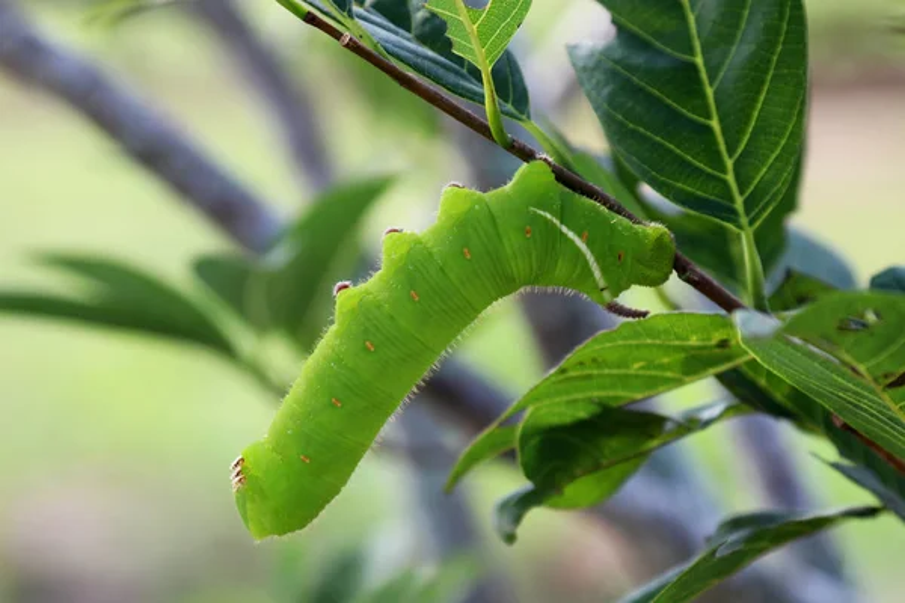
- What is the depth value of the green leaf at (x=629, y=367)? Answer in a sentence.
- In this image, the depth of the green leaf at (x=629, y=367) is roughly 220 mm.
